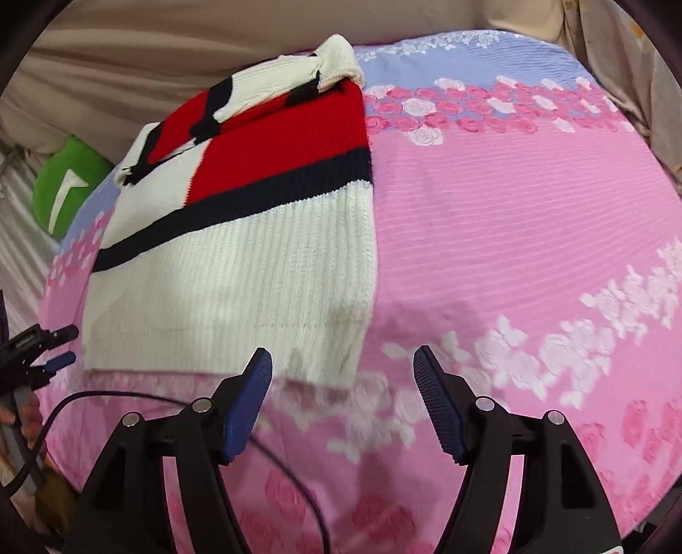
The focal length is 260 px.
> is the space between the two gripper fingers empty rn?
Yes, nothing gripped
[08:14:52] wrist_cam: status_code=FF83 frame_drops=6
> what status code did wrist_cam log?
FF83
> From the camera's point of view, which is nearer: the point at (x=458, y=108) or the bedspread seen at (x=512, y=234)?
bedspread seen at (x=512, y=234)
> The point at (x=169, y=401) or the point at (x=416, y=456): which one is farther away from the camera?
point at (x=169, y=401)
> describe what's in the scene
A knitted garment in off-white, red and black is laid out, partly folded, on a pink floral cover with a blue section at the far end. A green item with a white mark sits at the left, with beige fabric behind. Two dark gripper fingers are at the bottom, and part of a hand and another black device show at the left edge.
